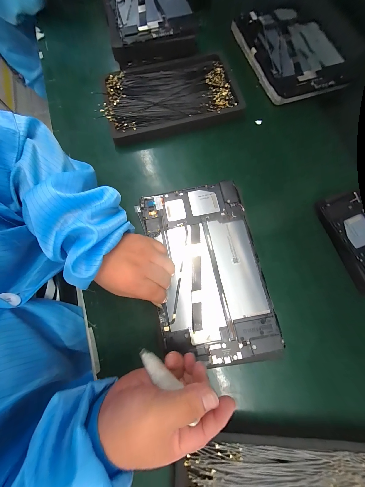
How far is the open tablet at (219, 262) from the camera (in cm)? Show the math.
Opposite edges: (191, 188), (228, 365)
Physical size ≈ 25.4 cm
Size in the image = sqrt((228 - 191)^2 + (365 - 188)^2) = 181 px
Focal length ≈ 180 px
Depth = focal length * physical size / size in the image = 180 * 25.4 / 181 = 25.3 cm
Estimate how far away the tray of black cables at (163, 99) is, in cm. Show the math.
Opposite edges: (100, 112), (235, 80)
Physical size ≈ 26.7 cm
Size in the image = sqrt((235 - 100)^2 + (112 - 80)^2) = 139 px
Depth = focal length * physical size / size in the image = 180 * 26.7 / 139 = 34.6 cm
